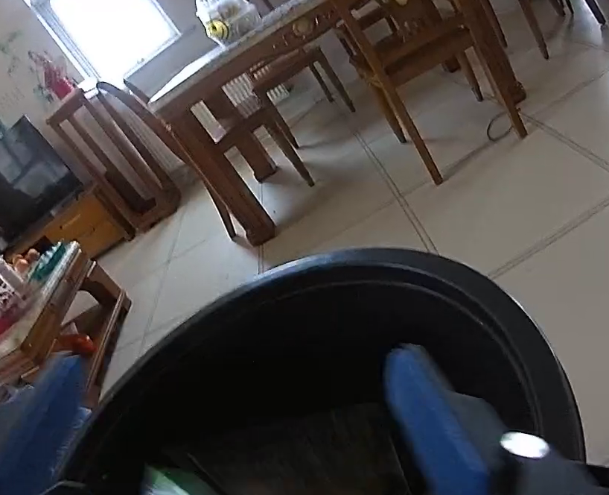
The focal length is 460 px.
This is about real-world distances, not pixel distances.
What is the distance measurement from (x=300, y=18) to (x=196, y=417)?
154.1cm

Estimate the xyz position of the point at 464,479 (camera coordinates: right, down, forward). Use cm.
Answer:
(3.3, 4.5, 7.8)

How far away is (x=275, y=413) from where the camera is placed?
0.30m

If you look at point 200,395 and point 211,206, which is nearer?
point 200,395

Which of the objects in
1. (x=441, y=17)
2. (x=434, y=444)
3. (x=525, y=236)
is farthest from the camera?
(x=441, y=17)

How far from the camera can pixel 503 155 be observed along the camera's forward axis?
1511 mm

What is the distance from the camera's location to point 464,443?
0.08 m

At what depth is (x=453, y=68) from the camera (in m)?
2.29

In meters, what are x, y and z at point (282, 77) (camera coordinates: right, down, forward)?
(-0.113, -1.016, 2.631)

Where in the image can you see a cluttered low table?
[9,342]

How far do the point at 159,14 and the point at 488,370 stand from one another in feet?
11.28

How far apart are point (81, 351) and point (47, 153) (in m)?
1.91

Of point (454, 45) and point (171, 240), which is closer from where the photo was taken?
point (454, 45)

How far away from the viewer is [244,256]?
2046 millimetres

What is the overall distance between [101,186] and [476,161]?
256.6 cm

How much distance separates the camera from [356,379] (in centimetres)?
28.0

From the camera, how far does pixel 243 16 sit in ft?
5.59

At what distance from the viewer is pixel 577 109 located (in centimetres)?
144.2
